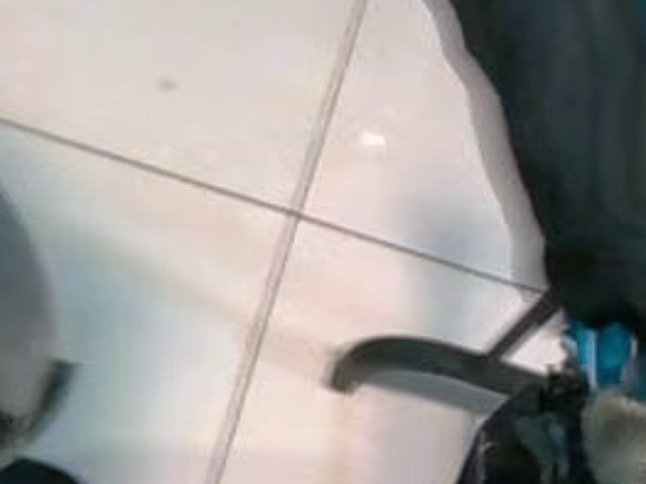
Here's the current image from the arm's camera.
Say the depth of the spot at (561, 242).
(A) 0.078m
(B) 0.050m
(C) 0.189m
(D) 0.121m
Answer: A
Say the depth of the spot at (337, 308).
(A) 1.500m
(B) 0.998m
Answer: B
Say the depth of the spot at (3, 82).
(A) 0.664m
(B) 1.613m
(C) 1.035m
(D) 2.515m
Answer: C
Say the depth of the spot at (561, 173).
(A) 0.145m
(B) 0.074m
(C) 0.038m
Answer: B
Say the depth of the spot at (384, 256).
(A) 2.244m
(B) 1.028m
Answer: B
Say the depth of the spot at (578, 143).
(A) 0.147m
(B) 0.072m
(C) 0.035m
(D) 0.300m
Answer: B
